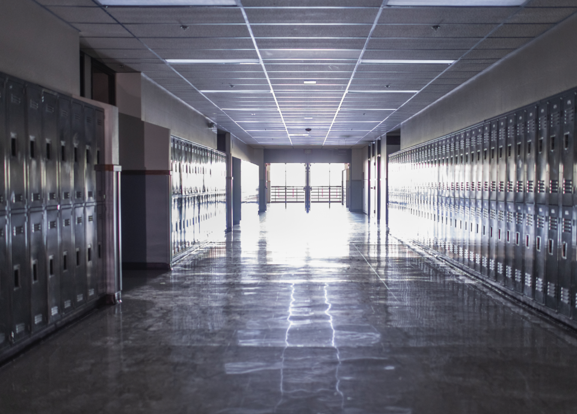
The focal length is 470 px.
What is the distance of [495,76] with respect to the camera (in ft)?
21.0

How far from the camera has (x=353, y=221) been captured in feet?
52.9

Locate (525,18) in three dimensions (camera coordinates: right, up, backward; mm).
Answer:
(2368, 1884, -4656)

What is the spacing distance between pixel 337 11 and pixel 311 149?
1767 cm

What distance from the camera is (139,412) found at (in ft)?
9.04

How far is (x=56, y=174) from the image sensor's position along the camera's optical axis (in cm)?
430

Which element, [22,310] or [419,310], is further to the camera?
[419,310]

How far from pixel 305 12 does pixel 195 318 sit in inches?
127

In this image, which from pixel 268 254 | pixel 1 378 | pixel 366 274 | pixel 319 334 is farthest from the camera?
pixel 268 254

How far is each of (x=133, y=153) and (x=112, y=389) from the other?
495 cm

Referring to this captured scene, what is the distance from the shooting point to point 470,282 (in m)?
6.38

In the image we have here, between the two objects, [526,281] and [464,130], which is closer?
[526,281]

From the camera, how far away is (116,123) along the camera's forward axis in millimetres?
5406

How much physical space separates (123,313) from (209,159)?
619 centimetres

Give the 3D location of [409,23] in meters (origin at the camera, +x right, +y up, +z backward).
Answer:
(1.27, 1.93, -4.89)

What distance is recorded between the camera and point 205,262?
8078mm

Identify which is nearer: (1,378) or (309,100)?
(1,378)

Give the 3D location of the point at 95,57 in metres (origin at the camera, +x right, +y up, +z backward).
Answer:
(-2.62, 2.03, -6.34)

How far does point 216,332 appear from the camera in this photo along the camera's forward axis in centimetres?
424

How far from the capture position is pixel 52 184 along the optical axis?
13.9ft

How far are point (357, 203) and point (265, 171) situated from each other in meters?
4.70

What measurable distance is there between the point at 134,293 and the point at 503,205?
476cm

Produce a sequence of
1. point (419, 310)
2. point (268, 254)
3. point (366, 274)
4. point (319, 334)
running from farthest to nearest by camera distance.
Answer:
1. point (268, 254)
2. point (366, 274)
3. point (419, 310)
4. point (319, 334)
